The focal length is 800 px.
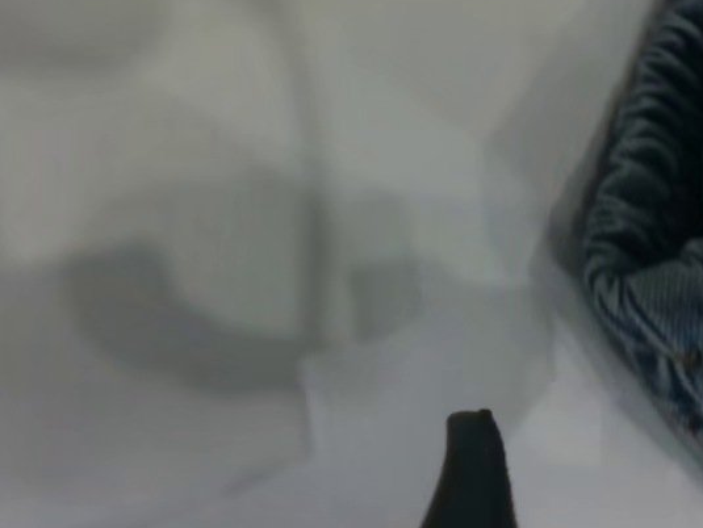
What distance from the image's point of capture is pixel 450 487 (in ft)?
0.331

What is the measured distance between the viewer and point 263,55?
0.422ft

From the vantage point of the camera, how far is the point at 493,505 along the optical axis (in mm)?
96

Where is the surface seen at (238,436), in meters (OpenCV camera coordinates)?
(-0.018, 0.028, 0.128)

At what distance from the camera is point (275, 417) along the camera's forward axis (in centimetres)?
13.1

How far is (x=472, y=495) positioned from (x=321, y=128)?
6.5cm

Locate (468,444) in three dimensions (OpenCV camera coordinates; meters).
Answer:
(0.016, 0.025, 0.111)

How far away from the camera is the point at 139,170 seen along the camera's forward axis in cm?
12.0

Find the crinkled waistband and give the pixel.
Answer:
(695, 252)

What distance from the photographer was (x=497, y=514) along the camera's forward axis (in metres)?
0.095

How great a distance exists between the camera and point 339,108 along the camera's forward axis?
0.444 feet

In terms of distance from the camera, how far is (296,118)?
13.1 cm
